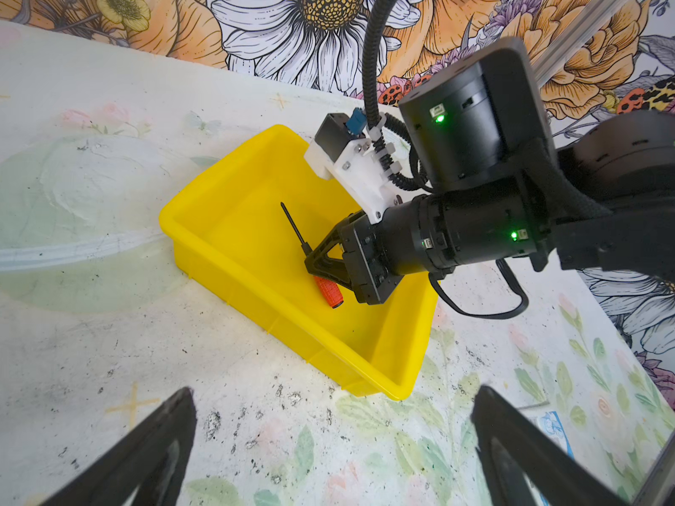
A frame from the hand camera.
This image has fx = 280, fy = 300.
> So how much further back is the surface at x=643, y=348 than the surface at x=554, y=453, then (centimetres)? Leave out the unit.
52.7
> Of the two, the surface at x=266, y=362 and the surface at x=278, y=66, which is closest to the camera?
surface at x=266, y=362
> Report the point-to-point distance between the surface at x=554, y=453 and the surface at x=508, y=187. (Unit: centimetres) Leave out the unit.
14.4
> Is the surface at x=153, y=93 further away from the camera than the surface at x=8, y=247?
Yes
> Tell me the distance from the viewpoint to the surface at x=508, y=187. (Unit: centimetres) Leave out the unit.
17.3
